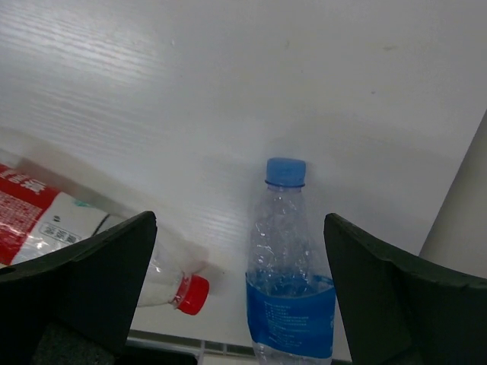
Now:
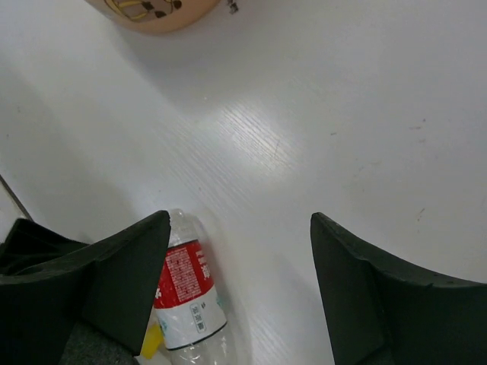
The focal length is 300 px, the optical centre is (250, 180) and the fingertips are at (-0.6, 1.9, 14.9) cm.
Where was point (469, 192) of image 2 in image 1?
out of view
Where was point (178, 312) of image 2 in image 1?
[33, 246]
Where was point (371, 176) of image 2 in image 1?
out of view
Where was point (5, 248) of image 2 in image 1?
out of view
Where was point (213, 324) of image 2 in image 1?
[86, 227]
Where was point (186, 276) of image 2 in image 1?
[4, 207]
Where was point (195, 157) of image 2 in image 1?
out of view
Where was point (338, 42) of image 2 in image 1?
out of view
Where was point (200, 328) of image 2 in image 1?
[73, 241]
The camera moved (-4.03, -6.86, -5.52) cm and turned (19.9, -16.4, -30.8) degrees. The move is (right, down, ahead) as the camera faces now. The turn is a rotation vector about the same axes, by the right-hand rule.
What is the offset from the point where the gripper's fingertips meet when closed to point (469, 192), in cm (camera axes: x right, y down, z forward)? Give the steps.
Same point in image 1: out of view, so can't triangulate
Depth ≈ 28.3 cm
Right of the camera ≈ 21.0 cm
Down from the camera ≈ 1.1 cm
From the fingertips = (right, down, depth) - fingertips = (21.0, 1.1, 28.3) - (-0.6, 1.9, 14.9) = (21.6, -0.8, 13.4) cm
Between the fingers? no
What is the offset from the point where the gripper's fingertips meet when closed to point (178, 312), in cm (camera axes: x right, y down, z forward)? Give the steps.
Same point in image 1: (33, 246)
Lens distortion: small
Corrected for the turn = (33, 246) rotated by (-19.9, 16.4, 30.8) degrees = (103, 247)
Disparity in x = 103 - 178 = -75 px
Pixels from centre = 103 - 250 = -147 px
Depth = (focal length × move right - pixels from centre × move ahead) / disparity = (300 × (-4.03) - (-147) × (-5.52)) / (-75) = (-1209 - 811.44) / (-75) = -2020.44 / (-75) = 26.9 cm
Right of the camera ≈ -6.5 cm
Down from the camera ≈ 12.0 cm
From the fingertips = (right, down, depth) - fingertips = (-6.5, 12.0, 26.9) - (-0.6, 1.9, 14.9) = (-5.9, 10.1, 12.0) cm
Between the fingers? no
